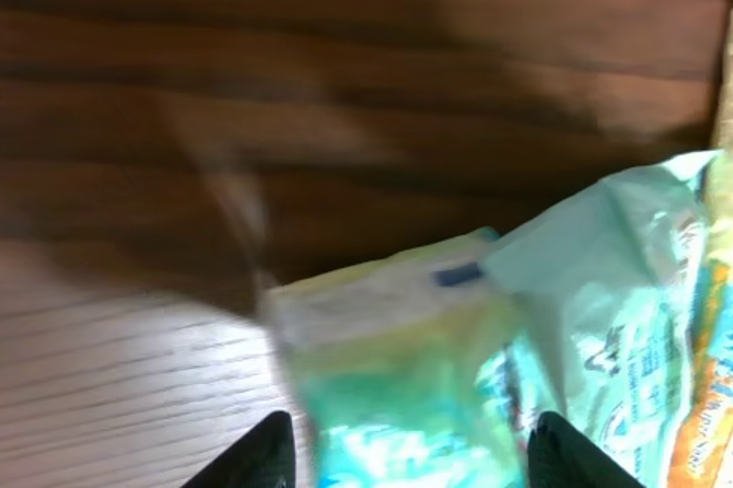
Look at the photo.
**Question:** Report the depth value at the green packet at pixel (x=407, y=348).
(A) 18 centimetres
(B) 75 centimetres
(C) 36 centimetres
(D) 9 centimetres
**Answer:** (D) 9 centimetres

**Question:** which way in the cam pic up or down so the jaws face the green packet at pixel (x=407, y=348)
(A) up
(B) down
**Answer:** (A) up

